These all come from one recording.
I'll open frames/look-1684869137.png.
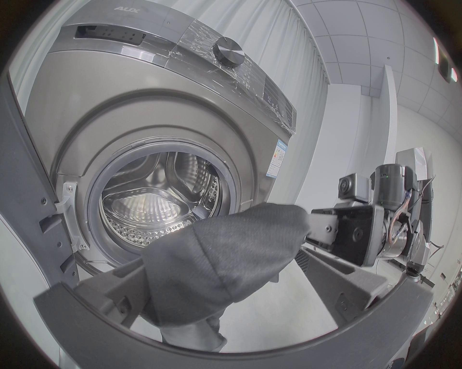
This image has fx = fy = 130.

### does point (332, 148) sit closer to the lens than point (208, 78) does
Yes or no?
no

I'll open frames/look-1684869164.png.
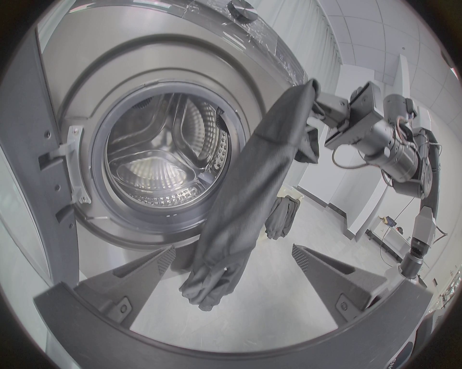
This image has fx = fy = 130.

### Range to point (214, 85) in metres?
Looks like 0.18 m.

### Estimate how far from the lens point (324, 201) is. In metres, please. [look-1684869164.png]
1.99 m, roughly.

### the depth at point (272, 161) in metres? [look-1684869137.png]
About 0.35 m from the camera.

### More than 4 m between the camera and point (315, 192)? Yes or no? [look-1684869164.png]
no

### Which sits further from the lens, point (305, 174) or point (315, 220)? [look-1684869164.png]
Point (305, 174) is farther.

